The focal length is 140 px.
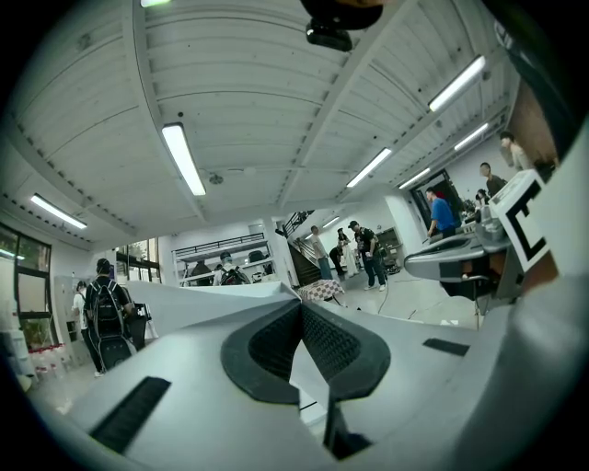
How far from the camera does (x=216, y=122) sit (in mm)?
1194

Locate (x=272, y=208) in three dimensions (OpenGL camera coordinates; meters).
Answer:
(-0.658, 0.684, -3.588)

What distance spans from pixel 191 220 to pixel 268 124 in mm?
2759

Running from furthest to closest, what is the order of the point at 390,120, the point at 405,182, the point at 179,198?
the point at 405,182, the point at 179,198, the point at 390,120

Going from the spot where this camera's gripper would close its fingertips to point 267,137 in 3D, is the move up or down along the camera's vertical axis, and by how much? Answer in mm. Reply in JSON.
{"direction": "up", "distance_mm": 1379}

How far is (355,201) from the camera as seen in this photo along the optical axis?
4665 millimetres

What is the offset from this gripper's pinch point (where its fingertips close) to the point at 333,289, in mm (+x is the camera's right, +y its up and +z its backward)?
(666, -989, -2371)

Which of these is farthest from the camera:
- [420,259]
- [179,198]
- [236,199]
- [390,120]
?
[236,199]

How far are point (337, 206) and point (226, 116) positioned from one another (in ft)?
12.834

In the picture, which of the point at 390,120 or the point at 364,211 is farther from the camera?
the point at 364,211

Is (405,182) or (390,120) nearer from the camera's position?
(390,120)

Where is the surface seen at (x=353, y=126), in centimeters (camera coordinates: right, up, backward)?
(87.6, 169.4, -177.1)

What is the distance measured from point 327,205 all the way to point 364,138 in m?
2.385

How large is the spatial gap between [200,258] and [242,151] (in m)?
2.232

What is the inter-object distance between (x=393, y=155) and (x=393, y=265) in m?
3.295

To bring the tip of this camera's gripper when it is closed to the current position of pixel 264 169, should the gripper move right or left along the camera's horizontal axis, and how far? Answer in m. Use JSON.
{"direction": "left", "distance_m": 0.567}

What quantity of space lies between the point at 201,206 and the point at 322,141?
270.0cm

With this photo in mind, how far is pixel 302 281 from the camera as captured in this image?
17.353ft

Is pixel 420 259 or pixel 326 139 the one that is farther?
pixel 326 139

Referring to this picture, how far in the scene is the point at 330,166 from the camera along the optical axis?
2.688 meters

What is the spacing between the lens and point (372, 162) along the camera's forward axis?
2.198 metres

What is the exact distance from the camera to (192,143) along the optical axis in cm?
130.3

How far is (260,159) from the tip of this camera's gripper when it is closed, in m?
2.360

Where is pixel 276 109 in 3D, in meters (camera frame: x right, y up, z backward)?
(-0.248, 1.461, -1.283)

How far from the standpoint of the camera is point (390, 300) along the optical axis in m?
2.141

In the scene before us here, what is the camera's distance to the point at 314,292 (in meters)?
2.362

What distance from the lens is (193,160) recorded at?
122.8 centimetres
